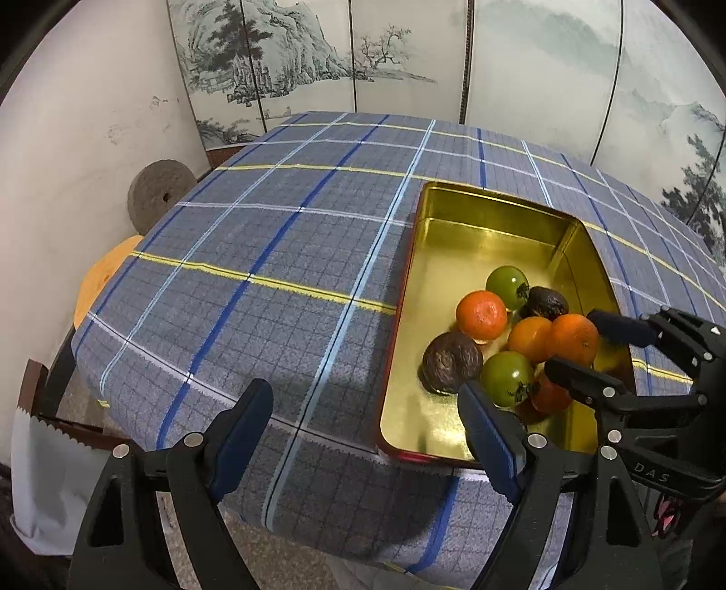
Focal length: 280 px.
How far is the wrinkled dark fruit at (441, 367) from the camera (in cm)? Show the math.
Physical size ≈ 4.0 cm
Opposite edges: (422, 380), (476, 344)
Apparent size = √((476 - 422)² + (380 - 344)²) = 65 px
Depth = focal length × physical size / apparent size = 280 × 4.0 / 65 = 17.2 cm
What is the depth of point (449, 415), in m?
0.167
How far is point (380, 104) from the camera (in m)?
0.877
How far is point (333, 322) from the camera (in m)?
0.214
